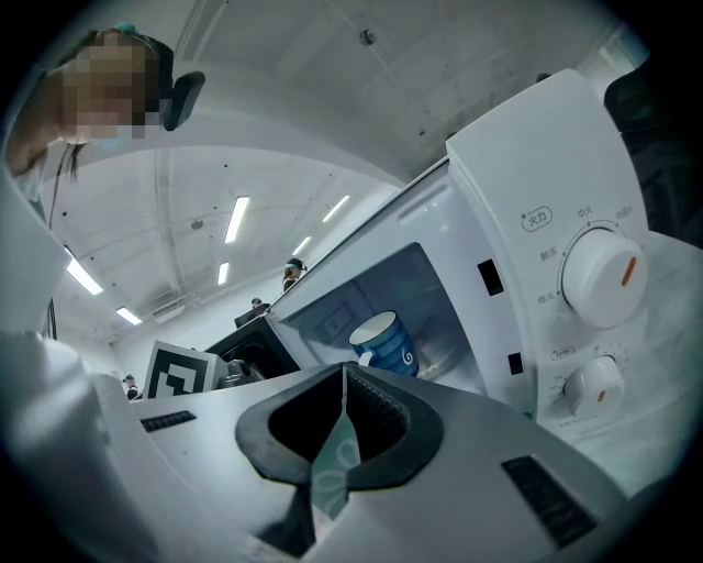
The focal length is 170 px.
Question: What depth would a depth sensor at the camera report for the point at 324,145?
Answer: approx. 144.9 cm

Question: So how far is the point at 243,168 from the point at 324,145?
Answer: approx. 170.1 cm

Question: Depth to the point at 338,264, please.
Answer: approx. 15.0 cm

Question: Farther one, the point at 299,296 or the point at 243,168?
Answer: the point at 243,168

Question: The point at 305,295 or the point at 492,260: which one is nearer the camera?
Answer: the point at 492,260

